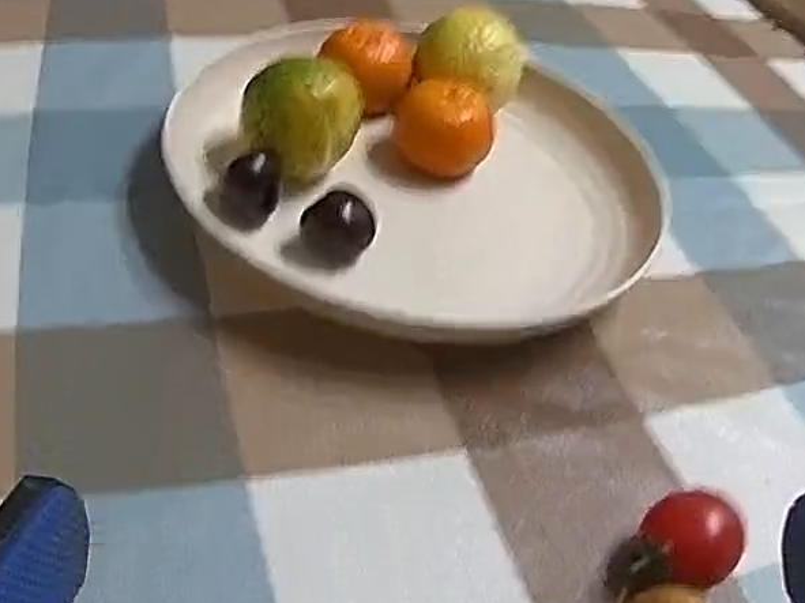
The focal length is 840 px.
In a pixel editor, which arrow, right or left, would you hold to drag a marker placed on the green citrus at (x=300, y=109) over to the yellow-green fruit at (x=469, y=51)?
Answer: right
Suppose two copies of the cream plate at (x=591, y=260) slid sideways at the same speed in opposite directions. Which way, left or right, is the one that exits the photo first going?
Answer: right
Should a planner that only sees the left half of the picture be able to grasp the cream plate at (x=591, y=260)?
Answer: no
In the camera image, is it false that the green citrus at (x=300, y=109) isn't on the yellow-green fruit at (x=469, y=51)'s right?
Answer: no
